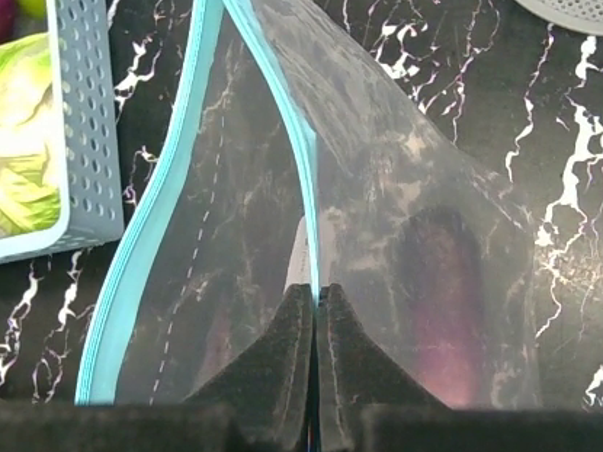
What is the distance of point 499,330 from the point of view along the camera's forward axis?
14.40 inches

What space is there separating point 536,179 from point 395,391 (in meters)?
0.328

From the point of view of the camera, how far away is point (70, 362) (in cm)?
45.0

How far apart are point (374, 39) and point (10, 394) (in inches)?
14.13

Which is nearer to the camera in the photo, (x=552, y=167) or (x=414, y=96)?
(x=552, y=167)

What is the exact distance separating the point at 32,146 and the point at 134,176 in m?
0.080

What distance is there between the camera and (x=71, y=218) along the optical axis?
38.1cm

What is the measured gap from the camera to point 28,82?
0.392 m

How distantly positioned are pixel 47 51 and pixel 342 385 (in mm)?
380

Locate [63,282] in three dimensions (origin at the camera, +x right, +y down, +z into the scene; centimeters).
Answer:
(-17.2, 4.1, 46.1)

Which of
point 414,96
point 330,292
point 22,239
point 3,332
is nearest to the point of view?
point 330,292

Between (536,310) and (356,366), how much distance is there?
30.7 cm

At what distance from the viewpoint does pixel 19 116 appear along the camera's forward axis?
395 millimetres

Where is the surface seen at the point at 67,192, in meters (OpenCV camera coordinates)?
(-0.140, -0.020, 0.382)

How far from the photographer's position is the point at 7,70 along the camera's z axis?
0.390m

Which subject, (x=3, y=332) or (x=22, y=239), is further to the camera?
(x=3, y=332)

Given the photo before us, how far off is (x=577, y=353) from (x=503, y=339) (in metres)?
0.044

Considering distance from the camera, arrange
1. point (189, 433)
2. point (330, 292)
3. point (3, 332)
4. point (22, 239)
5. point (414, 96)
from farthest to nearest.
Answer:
point (3, 332) → point (414, 96) → point (22, 239) → point (330, 292) → point (189, 433)

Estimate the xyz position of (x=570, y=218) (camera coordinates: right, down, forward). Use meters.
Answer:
(0.162, -0.004, 0.373)

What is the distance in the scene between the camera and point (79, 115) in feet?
1.340

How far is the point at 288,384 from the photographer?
8.8 centimetres

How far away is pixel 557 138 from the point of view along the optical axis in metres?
0.381
